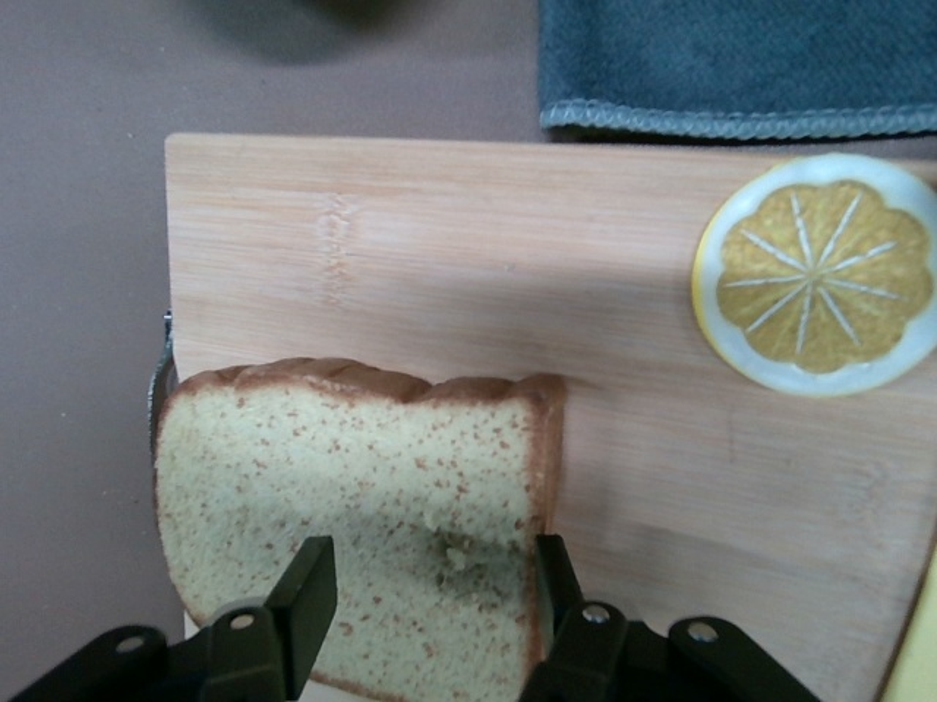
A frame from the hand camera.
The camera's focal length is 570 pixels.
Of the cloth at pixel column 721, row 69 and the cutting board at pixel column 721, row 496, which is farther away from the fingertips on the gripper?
The cloth
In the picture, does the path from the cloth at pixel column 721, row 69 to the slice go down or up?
Down
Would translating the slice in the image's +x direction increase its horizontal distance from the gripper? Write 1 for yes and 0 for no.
1
